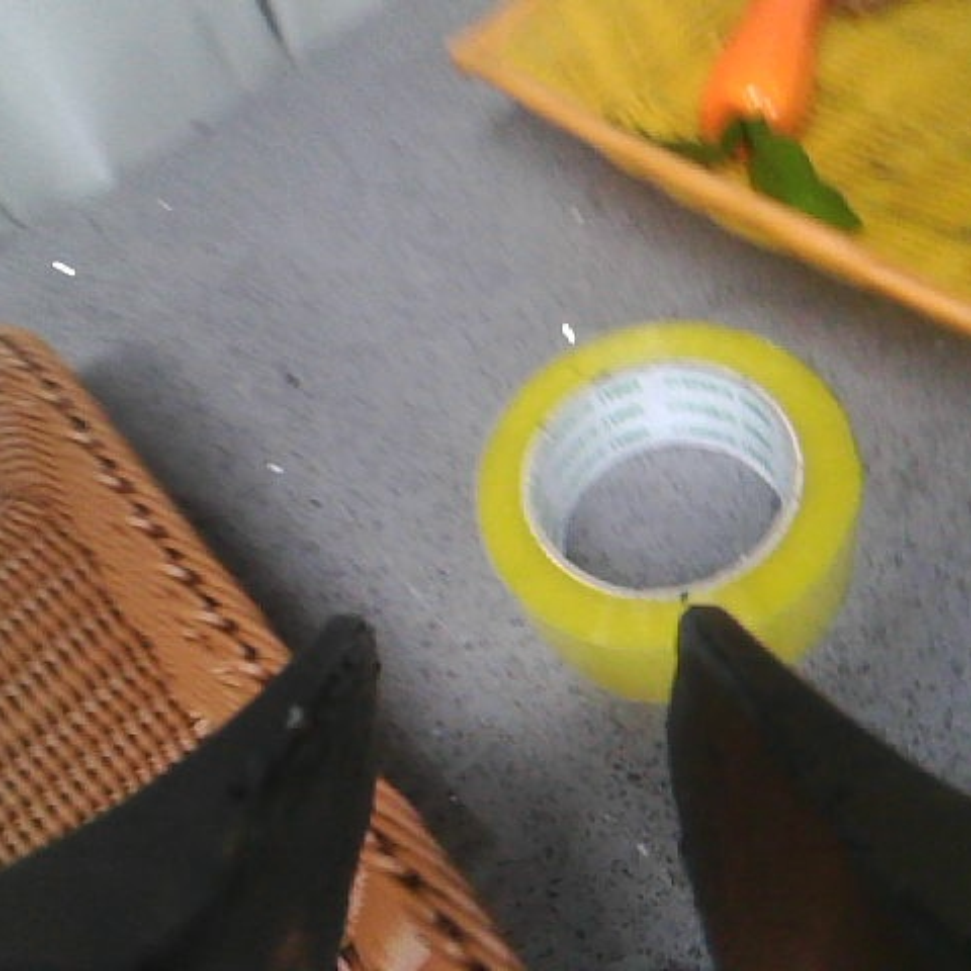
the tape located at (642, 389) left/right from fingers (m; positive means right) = +0.04
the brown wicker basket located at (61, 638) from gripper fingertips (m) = 0.28
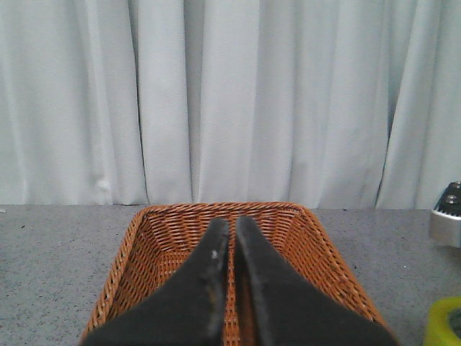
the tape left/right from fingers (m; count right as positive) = +0.20
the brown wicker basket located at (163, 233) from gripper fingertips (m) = 0.39
